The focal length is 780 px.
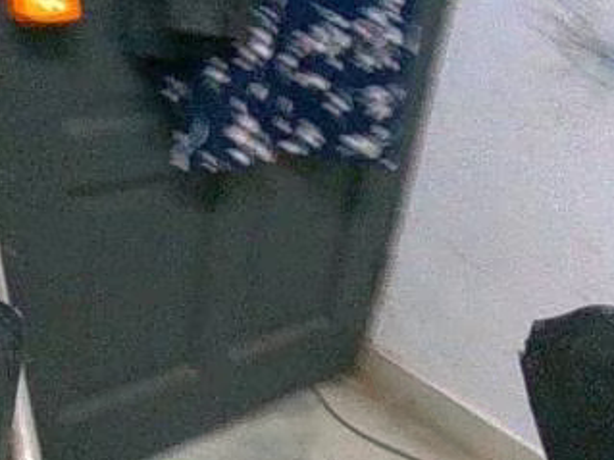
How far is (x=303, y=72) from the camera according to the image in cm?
109.2

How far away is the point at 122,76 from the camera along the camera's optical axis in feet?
3.071

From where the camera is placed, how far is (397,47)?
1116 mm

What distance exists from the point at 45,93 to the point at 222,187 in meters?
0.315

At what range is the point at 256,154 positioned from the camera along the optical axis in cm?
103.7

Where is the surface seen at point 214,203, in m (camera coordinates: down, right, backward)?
(-0.037, -0.135, -1.115)

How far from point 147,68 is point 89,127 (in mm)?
104

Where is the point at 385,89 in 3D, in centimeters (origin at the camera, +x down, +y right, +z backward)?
(-19.6, 10.7, -113.4)

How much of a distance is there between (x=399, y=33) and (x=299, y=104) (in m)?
0.166

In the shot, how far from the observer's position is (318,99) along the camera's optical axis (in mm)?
1129

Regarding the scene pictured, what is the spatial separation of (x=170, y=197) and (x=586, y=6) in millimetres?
657

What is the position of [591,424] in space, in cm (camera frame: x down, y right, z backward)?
(2.1, 3.1, -8.7)

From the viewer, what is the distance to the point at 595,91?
1194 mm

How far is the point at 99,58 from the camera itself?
0.906m

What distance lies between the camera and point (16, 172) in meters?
0.880

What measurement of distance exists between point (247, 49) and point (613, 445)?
93.2 centimetres

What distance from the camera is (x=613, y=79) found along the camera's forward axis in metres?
1.177
